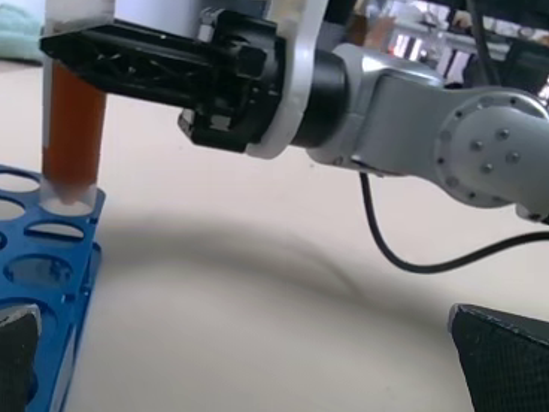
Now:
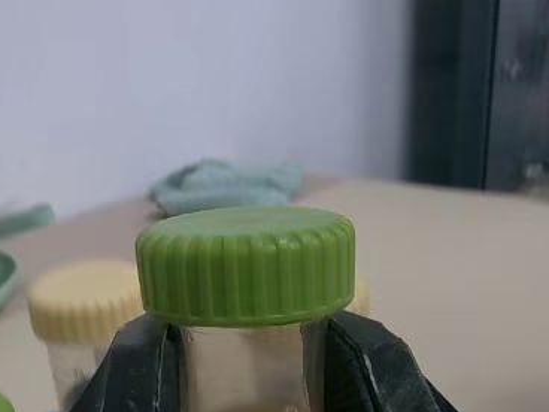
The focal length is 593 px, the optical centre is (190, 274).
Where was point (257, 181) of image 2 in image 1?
hidden
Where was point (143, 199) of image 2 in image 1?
out of view
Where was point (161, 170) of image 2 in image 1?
out of view
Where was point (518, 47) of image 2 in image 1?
out of view
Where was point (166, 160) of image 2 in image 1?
out of view
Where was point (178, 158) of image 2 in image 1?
out of view
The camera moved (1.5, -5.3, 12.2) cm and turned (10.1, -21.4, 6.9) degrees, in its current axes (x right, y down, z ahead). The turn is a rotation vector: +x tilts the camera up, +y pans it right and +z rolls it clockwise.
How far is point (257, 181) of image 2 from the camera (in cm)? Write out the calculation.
In image 1: hidden, so can't triangulate
Estimated depth ~ 66.5 cm
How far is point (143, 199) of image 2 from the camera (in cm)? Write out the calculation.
In image 1: out of view, so can't triangulate
Estimated depth ~ 73.7 cm
